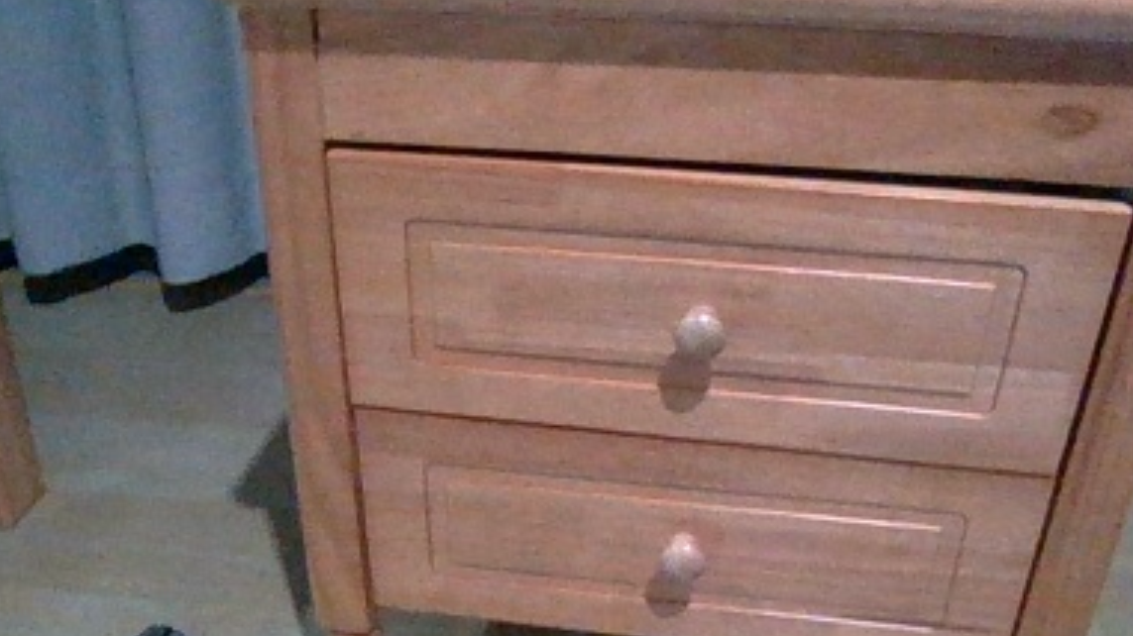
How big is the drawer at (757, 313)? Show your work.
Actual span ≈ 34.7 cm
Opposite edges: (340, 284), (1096, 338)
Span in the image = sqrt((1096 - 340)^2 + (338 - 284)^2) = 758 px
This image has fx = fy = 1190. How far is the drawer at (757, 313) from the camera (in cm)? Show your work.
Distance from the camera = focal length * actual span / span in the image = 1190 * 34.7 / 758 = 54.5 cm
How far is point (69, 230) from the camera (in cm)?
127.4
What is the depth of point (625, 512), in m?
0.613
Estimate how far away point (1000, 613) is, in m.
0.608
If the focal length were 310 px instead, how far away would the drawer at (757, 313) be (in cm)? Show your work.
Distance from the camera = focal length * actual span / span in the image = 310 * 34.7 / 758 = 14.2 cm
